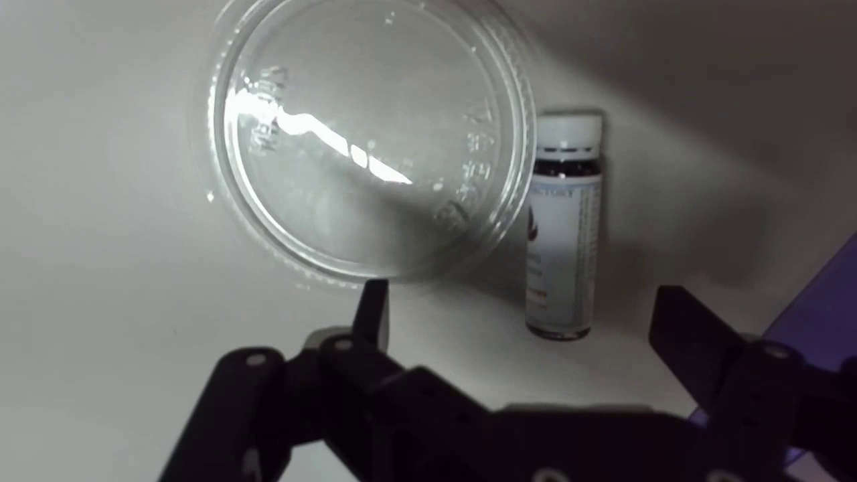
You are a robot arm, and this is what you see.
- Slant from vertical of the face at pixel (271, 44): 90 degrees
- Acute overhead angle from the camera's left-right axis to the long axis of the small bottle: 89 degrees
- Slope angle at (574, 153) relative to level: 24 degrees
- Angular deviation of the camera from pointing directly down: 17 degrees
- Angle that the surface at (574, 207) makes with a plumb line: 84 degrees
